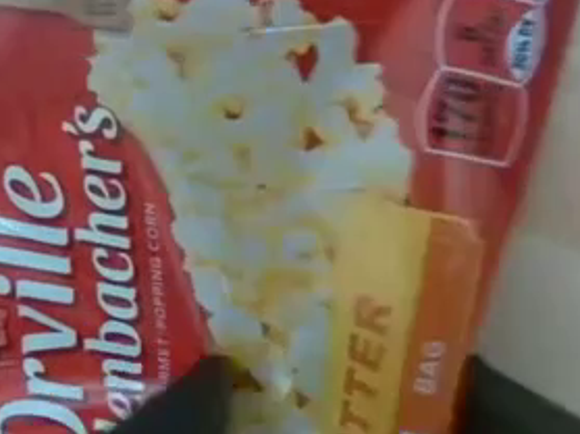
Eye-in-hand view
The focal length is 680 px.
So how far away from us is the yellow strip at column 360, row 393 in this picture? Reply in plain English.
Looks like 0.089 m.
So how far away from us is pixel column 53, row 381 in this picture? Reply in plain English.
Looks like 0.106 m.
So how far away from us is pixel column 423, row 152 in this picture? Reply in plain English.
Looks like 0.087 m.
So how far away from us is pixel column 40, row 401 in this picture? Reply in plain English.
Looks like 0.106 m.
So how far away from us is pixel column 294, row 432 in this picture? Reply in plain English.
Looks like 0.093 m.
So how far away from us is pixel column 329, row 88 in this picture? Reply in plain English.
Looks like 0.091 m.
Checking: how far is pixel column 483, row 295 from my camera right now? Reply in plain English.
Approximately 0.086 m.
